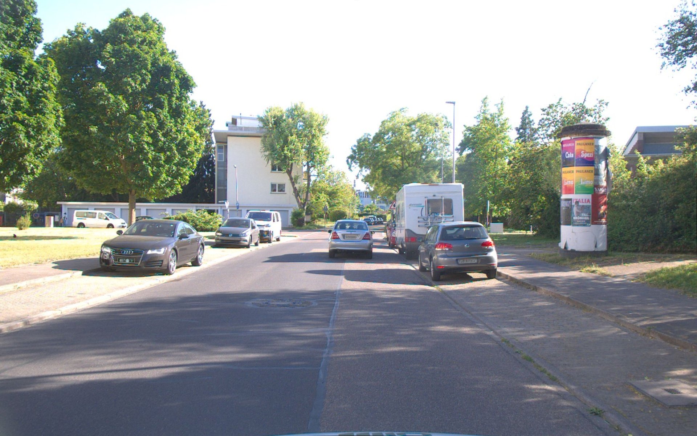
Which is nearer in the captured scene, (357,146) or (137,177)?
(137,177)

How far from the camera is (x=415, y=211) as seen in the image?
71.5 feet

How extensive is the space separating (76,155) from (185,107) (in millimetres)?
5804

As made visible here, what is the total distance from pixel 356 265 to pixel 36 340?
12344mm

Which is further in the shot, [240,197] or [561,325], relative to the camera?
[240,197]

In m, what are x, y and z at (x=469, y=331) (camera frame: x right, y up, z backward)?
(1.66, -1.61, -8.41)

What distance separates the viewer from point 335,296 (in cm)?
1178

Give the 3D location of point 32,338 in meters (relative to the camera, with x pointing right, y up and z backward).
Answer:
(-4.23, -1.55, -7.71)

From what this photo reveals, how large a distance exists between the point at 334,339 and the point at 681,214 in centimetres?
1788

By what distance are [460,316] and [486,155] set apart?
2664 inches

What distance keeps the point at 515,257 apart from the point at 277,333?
48.4ft

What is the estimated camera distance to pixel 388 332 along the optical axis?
318 inches

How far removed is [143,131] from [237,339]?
75.3 feet

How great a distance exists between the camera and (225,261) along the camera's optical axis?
21.1 metres

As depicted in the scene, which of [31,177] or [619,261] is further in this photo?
[31,177]

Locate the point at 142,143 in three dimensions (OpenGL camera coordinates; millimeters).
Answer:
(-10449, 3314, -28863)

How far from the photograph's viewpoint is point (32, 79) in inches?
851

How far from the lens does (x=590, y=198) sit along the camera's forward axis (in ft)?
61.4

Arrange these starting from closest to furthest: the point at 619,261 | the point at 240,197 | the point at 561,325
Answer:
the point at 561,325 < the point at 619,261 < the point at 240,197

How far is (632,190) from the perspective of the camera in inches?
887

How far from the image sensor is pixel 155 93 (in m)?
30.9

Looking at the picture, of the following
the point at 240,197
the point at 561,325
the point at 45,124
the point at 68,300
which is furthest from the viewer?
the point at 240,197

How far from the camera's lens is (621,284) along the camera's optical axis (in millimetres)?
12675
